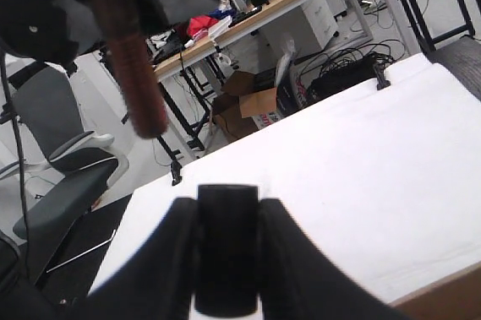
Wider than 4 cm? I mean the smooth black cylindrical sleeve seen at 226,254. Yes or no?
no
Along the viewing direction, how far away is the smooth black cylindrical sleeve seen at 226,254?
10.8 cm
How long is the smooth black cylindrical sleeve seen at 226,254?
3.3 cm
